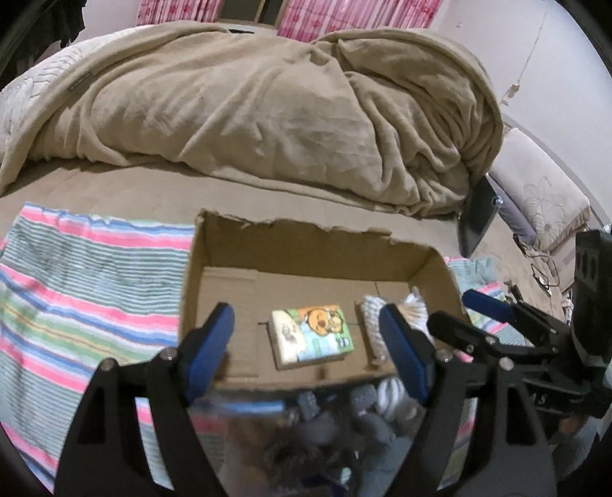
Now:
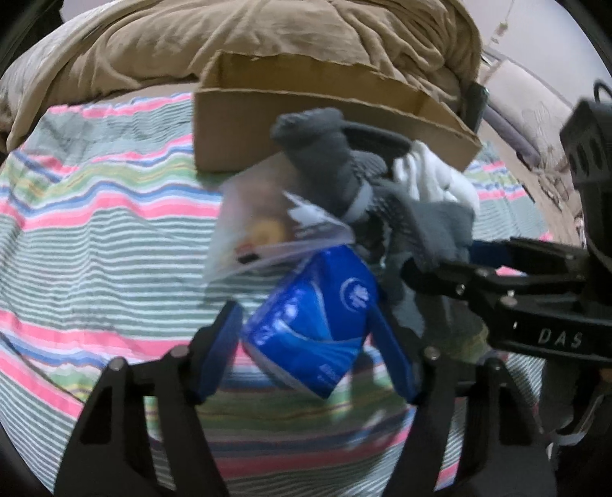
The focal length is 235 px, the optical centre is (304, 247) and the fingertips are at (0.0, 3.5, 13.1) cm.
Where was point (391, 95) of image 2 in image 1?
[398, 260]
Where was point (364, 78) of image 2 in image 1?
[374, 244]
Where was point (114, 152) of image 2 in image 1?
[98, 299]
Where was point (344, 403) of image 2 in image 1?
out of view
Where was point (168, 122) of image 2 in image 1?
[150, 274]
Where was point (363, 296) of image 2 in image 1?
out of view
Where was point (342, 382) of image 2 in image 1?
out of view
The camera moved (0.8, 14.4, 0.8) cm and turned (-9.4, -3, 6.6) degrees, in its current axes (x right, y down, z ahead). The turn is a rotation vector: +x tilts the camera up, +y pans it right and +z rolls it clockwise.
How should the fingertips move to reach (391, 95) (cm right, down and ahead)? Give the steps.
In image 1: (398, 260)
Lens distortion: too large to triangulate
Estimated depth ≈ 22.7 cm
Right of the camera ≈ 10.6 cm
Down from the camera ≈ -18.5 cm
Offset = (right, down, depth) − fingertips = (10.6, -18.5, 22.7) − (0.0, 3.5, 13.1) = (10.6, -22.0, 9.6) cm
Is that point where the fingertips would close? no
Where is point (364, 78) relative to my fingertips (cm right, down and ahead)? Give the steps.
In image 1: (374, 244)
Lens distortion: too large to triangulate
Estimated depth ≈ 20.8 cm
Right of the camera ≈ 6.8 cm
Down from the camera ≈ -19.2 cm
Offset = (right, down, depth) − fingertips = (6.8, -19.2, 20.8) − (0.0, 3.5, 13.1) = (6.8, -22.7, 7.7) cm
Is that point where the fingertips would close? no
